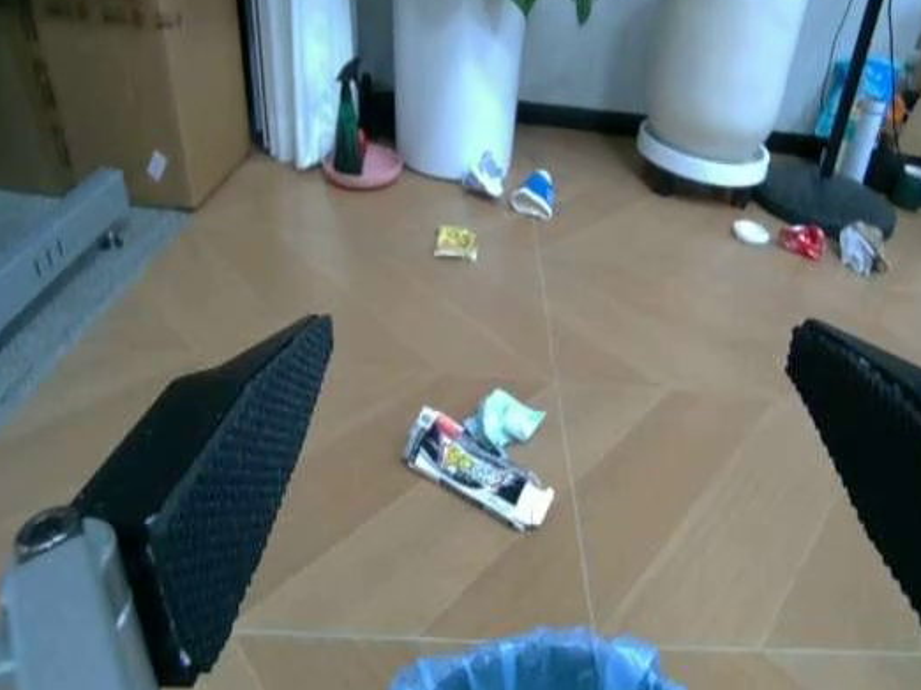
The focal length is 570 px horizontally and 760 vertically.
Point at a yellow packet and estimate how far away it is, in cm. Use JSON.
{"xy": [457, 242], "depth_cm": 130.7}
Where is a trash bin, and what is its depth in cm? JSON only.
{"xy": [547, 669], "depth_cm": 36.1}
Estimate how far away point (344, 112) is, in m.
1.437
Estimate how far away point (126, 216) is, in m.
1.205
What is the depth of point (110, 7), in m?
1.128
